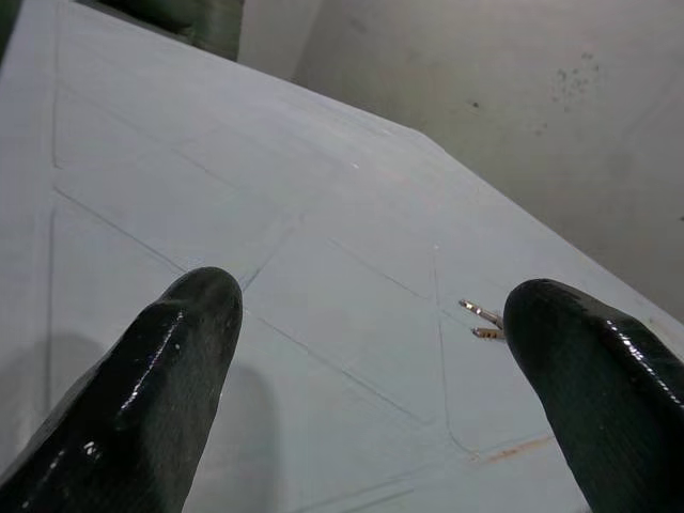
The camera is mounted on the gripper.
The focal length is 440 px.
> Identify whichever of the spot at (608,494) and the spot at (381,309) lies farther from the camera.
The spot at (381,309)
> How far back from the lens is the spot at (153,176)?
10.2 inches
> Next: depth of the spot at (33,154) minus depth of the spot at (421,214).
-8.9 inches
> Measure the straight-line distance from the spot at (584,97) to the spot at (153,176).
36.9 inches
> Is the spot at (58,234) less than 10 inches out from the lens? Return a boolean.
True
